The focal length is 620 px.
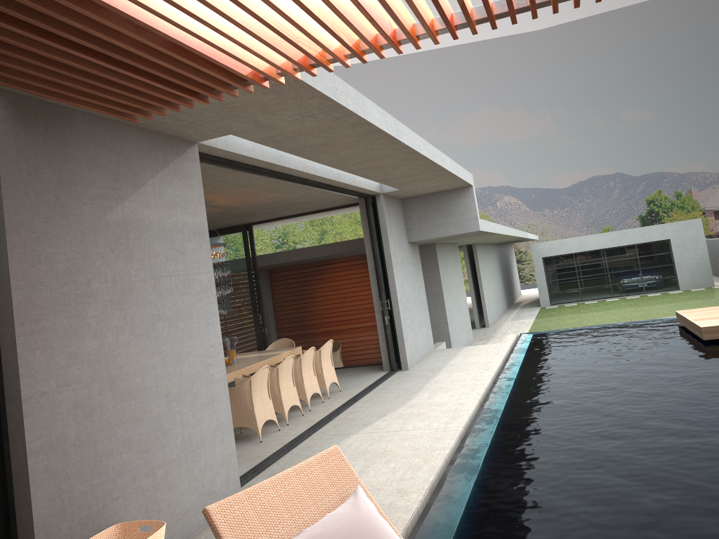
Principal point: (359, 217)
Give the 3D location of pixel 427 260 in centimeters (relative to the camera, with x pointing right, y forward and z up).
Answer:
(171, 1546, -106)

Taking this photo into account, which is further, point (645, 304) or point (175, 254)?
point (645, 304)

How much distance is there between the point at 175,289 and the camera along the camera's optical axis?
513 centimetres

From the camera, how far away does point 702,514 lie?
397 cm

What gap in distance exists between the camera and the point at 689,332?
10.9 metres

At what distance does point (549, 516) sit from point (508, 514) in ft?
0.95

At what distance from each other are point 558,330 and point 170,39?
12.4m

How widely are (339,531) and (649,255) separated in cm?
2660

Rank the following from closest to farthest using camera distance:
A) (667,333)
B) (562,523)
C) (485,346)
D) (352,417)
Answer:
(562,523) → (352,417) → (667,333) → (485,346)

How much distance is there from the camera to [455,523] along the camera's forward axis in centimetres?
437

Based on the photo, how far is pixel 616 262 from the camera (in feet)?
86.1

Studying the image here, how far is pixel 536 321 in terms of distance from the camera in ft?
71.4

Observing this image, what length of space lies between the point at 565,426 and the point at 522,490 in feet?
5.70

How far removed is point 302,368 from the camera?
8929 millimetres

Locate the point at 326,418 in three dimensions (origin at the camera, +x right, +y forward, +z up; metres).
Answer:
(-0.43, 8.14, -2.64)

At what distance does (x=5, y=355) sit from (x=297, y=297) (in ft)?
43.8

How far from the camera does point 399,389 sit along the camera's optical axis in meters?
9.58

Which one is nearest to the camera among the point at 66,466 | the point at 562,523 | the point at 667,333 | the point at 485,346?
the point at 66,466

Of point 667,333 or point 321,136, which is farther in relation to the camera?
point 667,333

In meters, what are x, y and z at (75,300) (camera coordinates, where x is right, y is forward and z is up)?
(-1.87, 4.09, -0.55)

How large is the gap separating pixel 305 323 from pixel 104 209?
498 inches

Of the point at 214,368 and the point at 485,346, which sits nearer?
the point at 214,368

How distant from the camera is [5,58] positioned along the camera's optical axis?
3.01 metres
